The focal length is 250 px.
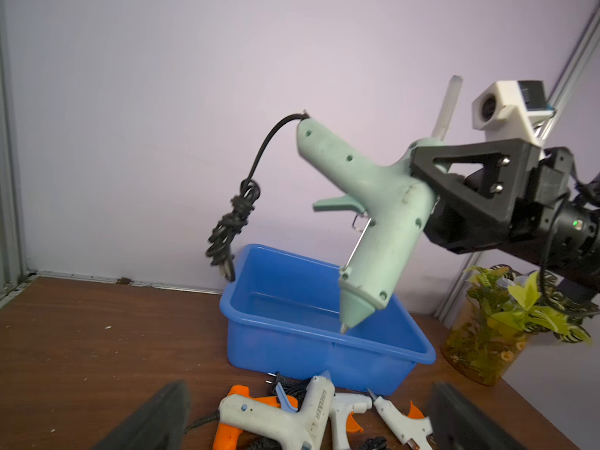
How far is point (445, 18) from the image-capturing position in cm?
57.8

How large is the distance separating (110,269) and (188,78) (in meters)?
0.430

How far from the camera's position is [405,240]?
19.3 cm

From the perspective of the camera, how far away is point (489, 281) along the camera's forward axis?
592mm

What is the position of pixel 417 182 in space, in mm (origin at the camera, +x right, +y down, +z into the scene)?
(91, -30, 197)

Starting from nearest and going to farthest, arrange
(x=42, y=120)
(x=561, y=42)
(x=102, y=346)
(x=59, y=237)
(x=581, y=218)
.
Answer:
(x=581, y=218) → (x=102, y=346) → (x=42, y=120) → (x=59, y=237) → (x=561, y=42)

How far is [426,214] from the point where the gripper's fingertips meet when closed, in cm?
15.6

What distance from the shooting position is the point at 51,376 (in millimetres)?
340

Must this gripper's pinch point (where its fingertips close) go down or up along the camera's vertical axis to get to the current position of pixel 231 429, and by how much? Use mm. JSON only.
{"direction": "down", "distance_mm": 193}

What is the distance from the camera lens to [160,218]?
57.8cm

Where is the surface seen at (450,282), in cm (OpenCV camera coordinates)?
(52.1, 19.0, 85.7)

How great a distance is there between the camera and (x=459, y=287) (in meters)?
0.826

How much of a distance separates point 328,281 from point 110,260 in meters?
0.527

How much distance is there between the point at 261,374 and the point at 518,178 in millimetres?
441

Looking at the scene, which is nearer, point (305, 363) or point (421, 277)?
point (305, 363)

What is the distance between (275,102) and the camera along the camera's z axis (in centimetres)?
55.6

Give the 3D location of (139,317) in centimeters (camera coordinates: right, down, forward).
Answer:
(-30.6, 16.6, 47.8)

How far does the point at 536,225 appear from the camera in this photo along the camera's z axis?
0.179 metres

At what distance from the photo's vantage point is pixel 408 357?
42.0 cm

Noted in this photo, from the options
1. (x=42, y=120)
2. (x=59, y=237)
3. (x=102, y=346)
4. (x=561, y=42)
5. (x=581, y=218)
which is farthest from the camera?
(x=561, y=42)

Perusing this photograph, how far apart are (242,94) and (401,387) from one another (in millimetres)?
652

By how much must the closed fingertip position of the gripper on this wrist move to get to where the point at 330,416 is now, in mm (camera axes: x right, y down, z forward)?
(48, 230, 295)

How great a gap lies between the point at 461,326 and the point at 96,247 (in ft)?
2.987

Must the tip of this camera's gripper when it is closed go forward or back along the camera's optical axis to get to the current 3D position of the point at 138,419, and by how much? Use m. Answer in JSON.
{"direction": "back", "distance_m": 0.023}

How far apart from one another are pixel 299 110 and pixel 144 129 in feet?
1.044

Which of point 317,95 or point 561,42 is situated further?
point 561,42

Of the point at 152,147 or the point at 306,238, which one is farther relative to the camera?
the point at 306,238
